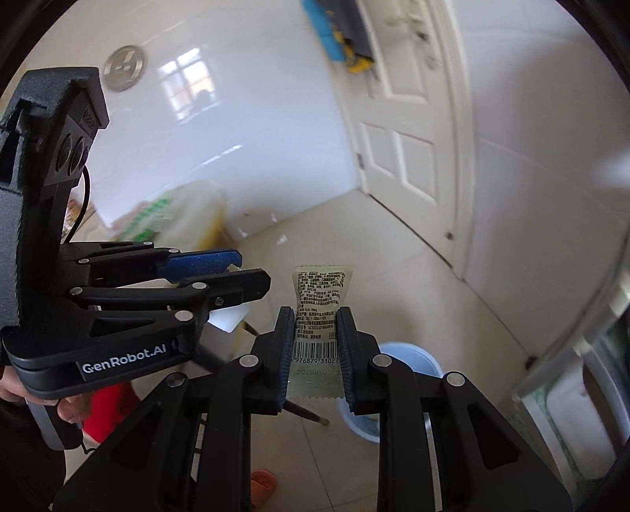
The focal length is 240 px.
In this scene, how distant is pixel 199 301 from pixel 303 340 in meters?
0.055

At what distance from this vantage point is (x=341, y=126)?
130.5 centimetres

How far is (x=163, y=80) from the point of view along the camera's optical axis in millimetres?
846

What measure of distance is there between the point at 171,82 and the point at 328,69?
847mm

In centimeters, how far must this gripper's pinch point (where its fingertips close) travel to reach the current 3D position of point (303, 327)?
0.9

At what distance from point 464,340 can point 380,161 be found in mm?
888

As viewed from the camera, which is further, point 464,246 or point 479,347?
point 464,246

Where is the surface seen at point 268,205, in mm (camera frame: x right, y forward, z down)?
(-280, 1462, -295)

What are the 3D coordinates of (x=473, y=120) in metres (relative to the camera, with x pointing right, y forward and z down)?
(0.391, 0.440, -0.326)

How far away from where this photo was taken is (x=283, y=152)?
1.305 m

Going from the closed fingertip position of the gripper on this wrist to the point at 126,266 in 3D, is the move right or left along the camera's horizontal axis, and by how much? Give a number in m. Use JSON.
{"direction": "left", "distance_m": 0.112}

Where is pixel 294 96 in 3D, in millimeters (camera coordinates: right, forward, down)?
(-107, 1131, -853)

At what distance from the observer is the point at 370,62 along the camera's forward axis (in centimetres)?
66.6

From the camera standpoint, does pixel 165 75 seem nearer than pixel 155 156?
Yes

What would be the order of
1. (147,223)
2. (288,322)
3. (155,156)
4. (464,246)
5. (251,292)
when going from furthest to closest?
(155,156) > (464,246) > (147,223) > (251,292) > (288,322)

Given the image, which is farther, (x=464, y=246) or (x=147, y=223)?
(x=464, y=246)

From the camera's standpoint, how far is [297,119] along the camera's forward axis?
1.217 metres

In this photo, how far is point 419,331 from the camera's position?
763mm

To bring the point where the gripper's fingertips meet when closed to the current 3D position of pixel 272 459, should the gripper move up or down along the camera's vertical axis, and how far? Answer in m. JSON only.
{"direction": "down", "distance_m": 0.611}

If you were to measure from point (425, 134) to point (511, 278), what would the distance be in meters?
0.529

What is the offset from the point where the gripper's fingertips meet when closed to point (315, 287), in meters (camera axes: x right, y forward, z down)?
(0.000, 0.013, -0.016)

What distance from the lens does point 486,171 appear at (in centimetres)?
49.5

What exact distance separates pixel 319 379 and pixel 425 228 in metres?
1.029

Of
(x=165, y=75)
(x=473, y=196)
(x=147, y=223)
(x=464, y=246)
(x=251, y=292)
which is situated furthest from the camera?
(x=165, y=75)

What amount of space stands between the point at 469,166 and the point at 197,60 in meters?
1.308

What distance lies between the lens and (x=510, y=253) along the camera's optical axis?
51.7 cm

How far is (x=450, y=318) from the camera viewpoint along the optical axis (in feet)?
2.462
